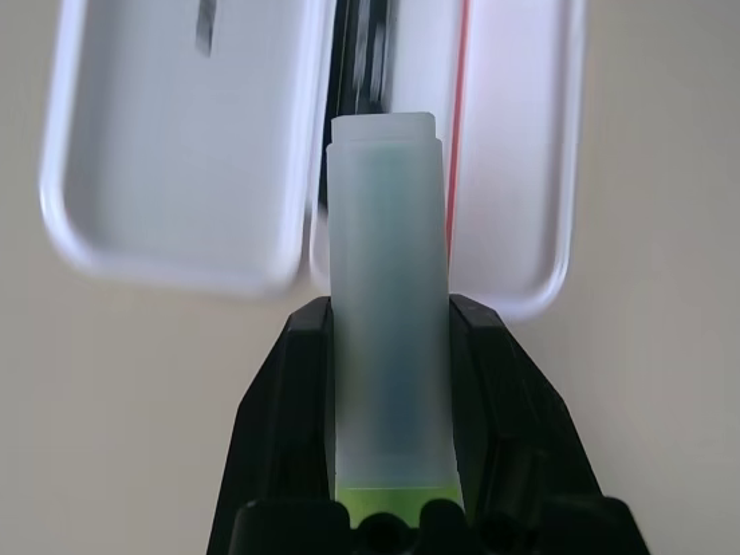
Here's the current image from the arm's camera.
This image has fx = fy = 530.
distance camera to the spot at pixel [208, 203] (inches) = 6
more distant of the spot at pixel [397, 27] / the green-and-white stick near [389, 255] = spot at pixel [397, 27]
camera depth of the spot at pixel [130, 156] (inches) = 6
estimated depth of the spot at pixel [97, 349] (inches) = 9
